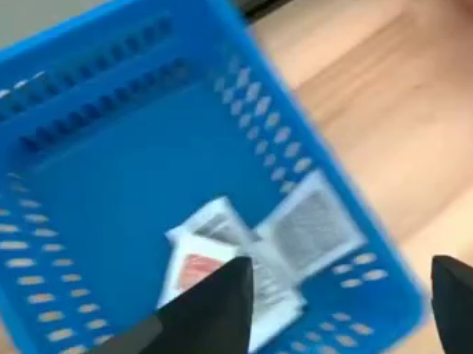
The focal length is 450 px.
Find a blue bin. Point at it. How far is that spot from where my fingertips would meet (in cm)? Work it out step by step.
Where the fingertips would meet: pixel (346, 280), depth ≈ 11.0 cm
Blue bin: pixel (127, 119), depth ≈ 19.9 cm
Forward = object depth − fingertip depth = 19.9 − 11.0 = 8.9 cm
Right of the fingertips ≈ -8.9 cm
Down from the fingertips ≈ -5.6 cm
Distance = √(forward² + right² + down²) = √(8.9² + (-8.9)² + (-5.6)²) = 13.8 cm
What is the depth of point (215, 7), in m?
0.161
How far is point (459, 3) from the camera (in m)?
0.243
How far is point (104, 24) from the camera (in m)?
0.158
